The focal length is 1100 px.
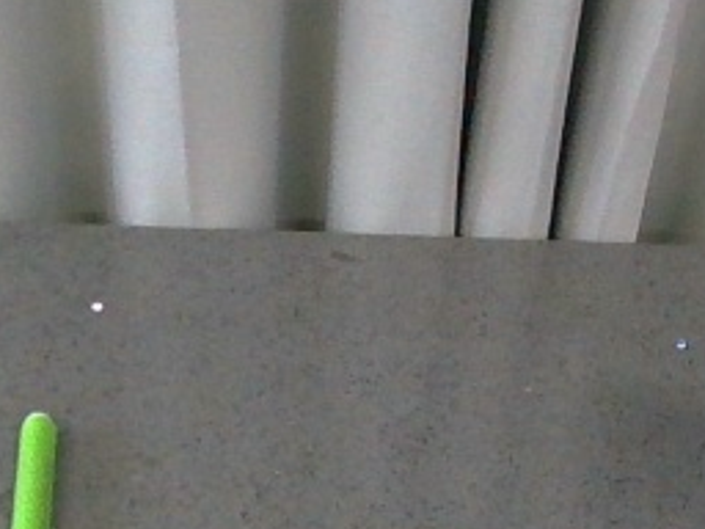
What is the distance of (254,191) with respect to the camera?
66.1cm

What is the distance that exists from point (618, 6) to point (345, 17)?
0.15 metres

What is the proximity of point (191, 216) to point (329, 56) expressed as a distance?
0.12 meters

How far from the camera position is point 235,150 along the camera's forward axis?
2.089 feet

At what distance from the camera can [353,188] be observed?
2.154 ft

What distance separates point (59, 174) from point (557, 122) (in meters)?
0.30

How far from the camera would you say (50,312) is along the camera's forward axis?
22.77 inches

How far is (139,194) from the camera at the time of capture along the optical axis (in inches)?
25.87

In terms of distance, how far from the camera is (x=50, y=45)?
0.62 m

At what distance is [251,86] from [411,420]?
0.702 feet

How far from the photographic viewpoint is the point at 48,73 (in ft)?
2.08

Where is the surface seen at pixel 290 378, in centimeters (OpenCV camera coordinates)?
(-3.1, 5.6, 54.4)

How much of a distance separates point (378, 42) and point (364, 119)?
0.05m

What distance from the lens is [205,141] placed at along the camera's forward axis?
0.62 meters

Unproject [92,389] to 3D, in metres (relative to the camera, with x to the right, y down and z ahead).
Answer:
(-0.125, 0.060, 0.528)

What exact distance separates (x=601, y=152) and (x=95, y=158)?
30.4 cm

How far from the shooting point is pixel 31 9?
605mm

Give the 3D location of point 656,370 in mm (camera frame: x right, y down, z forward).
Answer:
(156, 54, 571)
